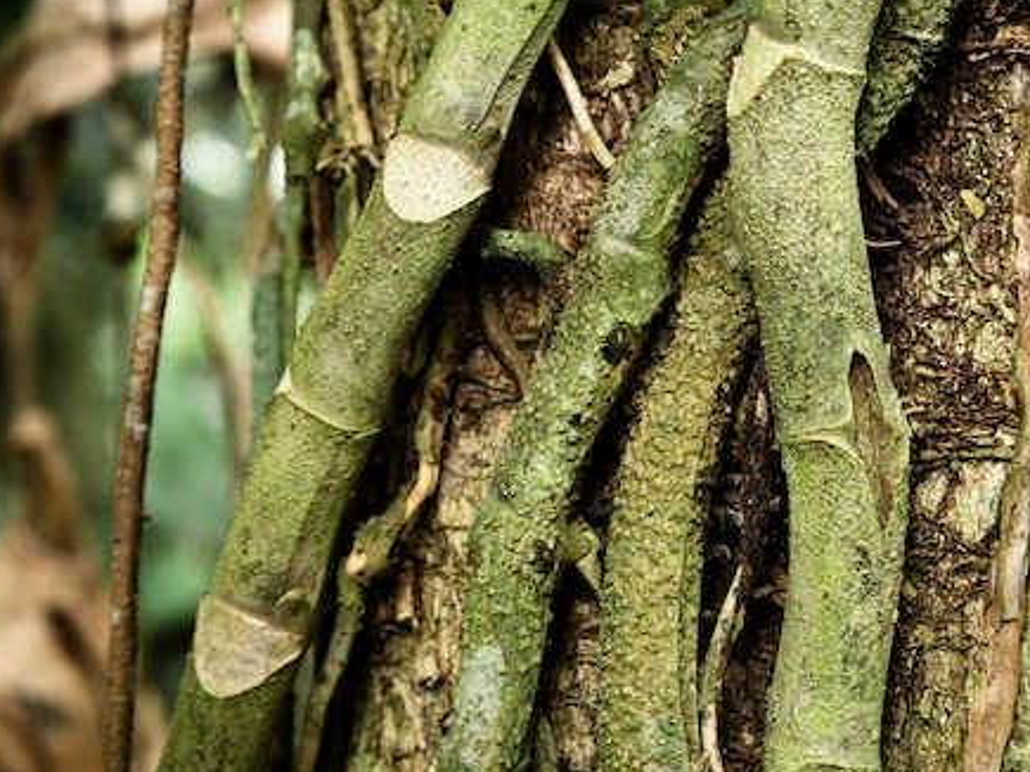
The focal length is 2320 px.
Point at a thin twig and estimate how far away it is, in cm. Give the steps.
Position in the image: (578, 107)
Edges: (550, 41), (609, 169)
Size in the image = √((609 - 550)² + (169 - 41)²) = 141 px
Real size ≈ 4.5 cm
Depth = focal length · real size / size in the image = 2320 · 4.5 / 141 = 74.0 cm
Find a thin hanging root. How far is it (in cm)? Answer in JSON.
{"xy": [716, 683], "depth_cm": 71.6}
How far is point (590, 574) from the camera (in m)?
0.73
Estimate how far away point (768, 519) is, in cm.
71.8
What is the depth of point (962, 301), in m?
0.71
